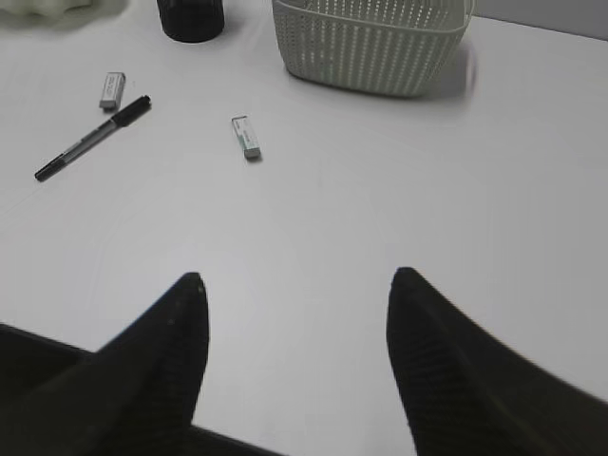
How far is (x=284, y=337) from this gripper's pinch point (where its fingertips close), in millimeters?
244

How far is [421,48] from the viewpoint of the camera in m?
0.46

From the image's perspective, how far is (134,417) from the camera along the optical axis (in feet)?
0.23

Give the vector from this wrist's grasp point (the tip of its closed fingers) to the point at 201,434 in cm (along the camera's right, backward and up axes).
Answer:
(-6.9, -19.5, -12.5)

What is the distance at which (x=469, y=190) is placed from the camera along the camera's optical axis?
17.69 inches

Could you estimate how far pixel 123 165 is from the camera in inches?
17.61

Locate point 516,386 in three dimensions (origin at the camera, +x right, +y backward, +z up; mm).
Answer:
(32, -71, -26)

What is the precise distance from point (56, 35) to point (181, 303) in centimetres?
58.6

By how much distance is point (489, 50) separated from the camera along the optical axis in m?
0.59

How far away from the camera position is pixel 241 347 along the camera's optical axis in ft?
1.14

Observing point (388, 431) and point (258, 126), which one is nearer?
point (388, 431)

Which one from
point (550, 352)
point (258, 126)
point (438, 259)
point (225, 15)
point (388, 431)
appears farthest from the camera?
point (225, 15)

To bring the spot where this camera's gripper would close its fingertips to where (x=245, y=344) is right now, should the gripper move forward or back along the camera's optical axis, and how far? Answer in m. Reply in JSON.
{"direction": "forward", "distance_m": 0.229}

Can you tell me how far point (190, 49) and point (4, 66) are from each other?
0.20 metres

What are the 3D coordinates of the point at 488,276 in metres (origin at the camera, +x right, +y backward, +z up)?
(0.154, -0.394, -0.056)

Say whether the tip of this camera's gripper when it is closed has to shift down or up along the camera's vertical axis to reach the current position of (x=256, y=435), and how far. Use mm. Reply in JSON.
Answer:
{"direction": "down", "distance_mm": 125}

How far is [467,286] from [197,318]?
0.33m

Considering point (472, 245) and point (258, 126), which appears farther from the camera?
point (258, 126)

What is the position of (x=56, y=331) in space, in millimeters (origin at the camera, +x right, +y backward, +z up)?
(-186, -350, -90)

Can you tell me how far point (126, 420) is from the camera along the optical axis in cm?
6.6

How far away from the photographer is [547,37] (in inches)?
23.96

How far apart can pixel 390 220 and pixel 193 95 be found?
258 millimetres

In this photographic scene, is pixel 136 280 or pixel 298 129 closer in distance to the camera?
pixel 136 280

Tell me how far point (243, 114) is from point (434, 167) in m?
0.21

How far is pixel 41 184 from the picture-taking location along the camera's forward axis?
16.89 inches

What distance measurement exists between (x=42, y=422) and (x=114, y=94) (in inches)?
19.01

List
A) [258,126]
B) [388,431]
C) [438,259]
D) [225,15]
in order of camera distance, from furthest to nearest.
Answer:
1. [225,15]
2. [258,126]
3. [438,259]
4. [388,431]
